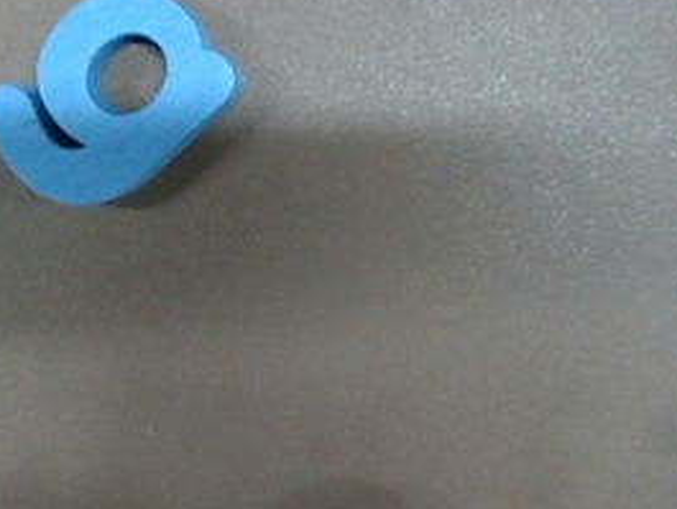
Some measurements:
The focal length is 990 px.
**How far into the scene is the spot at [254, 377], counting from the camera?**
145 mm

**how far the spot at [563, 95] from the spot at [93, 333]**
76 mm

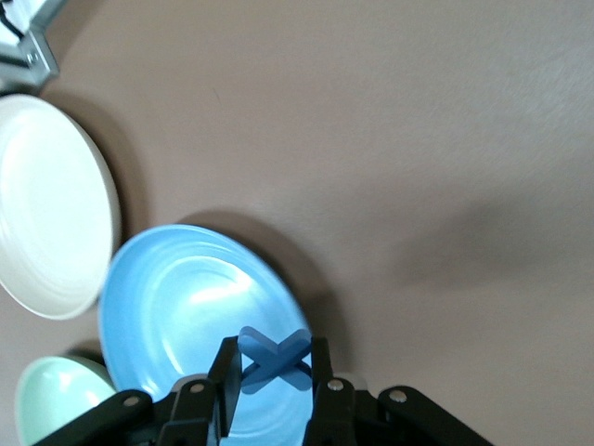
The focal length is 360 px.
**How far into the scene is the spot at [429, 358], counting from the camera?**
221 mm

**how far the spot at [307, 59] from the spot at [30, 385]**
418 mm

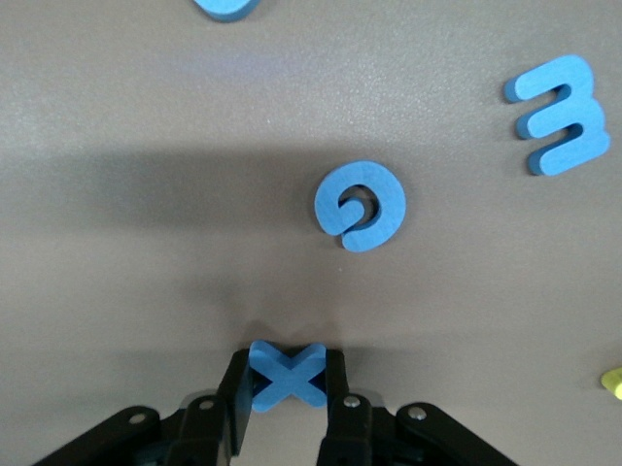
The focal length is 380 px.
**How far into the scene is the spot at [219, 216], counting from the camera?**
140 mm

**how far the spot at [119, 209] from the spot at [315, 176]**
74 mm

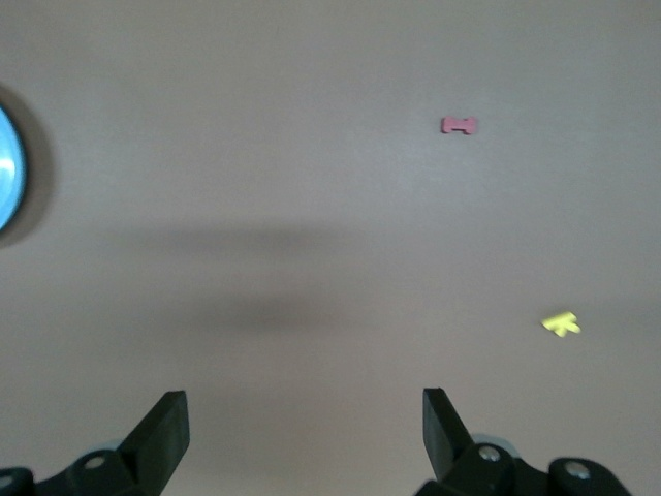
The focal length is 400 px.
**How far into the scene is the spot at [504, 60], counting from the camera?**
400 mm

**how far the spot at [486, 291] from the spot at [268, 344]**
247 mm

